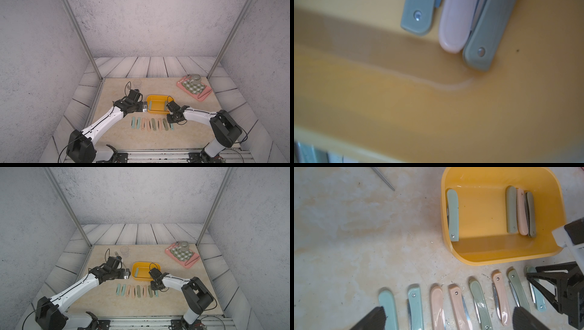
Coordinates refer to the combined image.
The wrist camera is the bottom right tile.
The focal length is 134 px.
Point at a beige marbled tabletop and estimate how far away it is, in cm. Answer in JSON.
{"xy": [331, 211], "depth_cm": 22.0}
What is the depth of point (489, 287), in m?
0.27
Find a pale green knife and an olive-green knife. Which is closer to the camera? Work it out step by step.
Pale green knife: pixel (453, 214), depth ≈ 25.8 cm
Olive-green knife: pixel (510, 209), depth ≈ 28.9 cm
Depths: 25.8 < 28.9
Closer to the camera: pale green knife
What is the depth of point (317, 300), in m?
0.20
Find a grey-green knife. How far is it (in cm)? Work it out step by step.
Location: (531, 215)
Endpoints: (528, 191), (532, 237)
Size in the image = √((532 - 528)² + (237 - 191)²) = 46 px
Real size ≈ 9.5 cm
Distance from the camera = focal length · real size / size in the image = 134 · 9.5 / 46 = 27.7 cm
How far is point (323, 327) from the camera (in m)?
0.20
